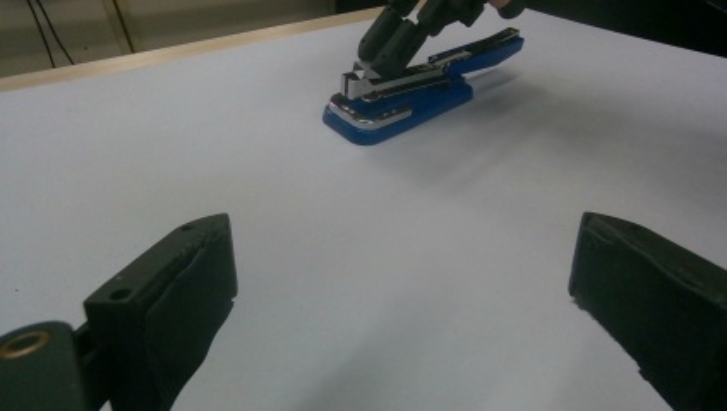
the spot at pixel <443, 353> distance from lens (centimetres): 15.5
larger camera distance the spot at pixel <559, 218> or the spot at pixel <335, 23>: spot at pixel <335, 23>
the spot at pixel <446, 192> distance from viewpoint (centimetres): 23.4
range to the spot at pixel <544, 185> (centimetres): 24.4
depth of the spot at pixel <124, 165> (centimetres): 23.7
